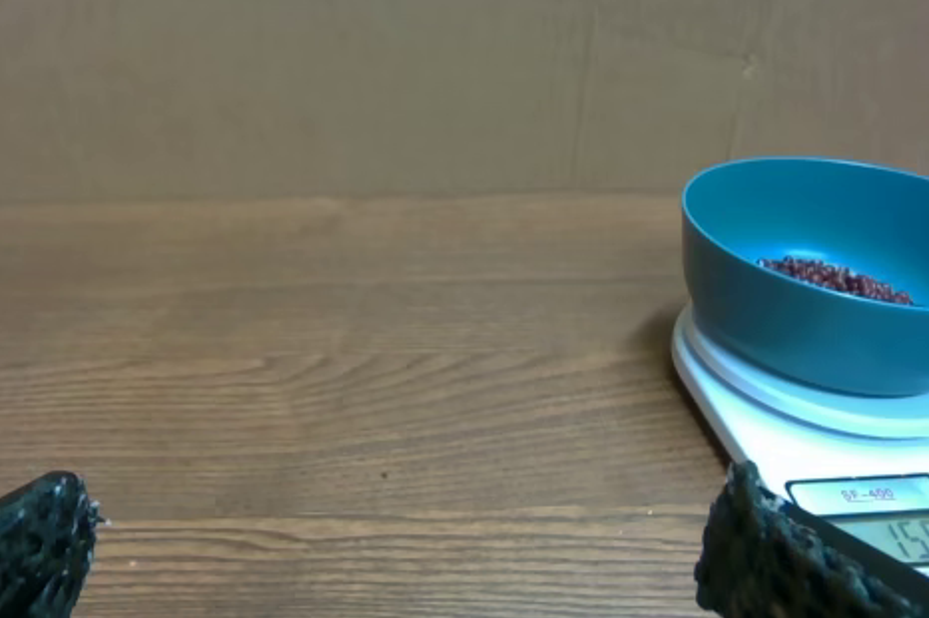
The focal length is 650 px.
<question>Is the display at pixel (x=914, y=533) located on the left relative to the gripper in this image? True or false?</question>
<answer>False</answer>
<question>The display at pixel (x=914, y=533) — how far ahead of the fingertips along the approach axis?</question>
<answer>122 millimeters</answer>
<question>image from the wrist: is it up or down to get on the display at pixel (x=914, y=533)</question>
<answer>Down</answer>
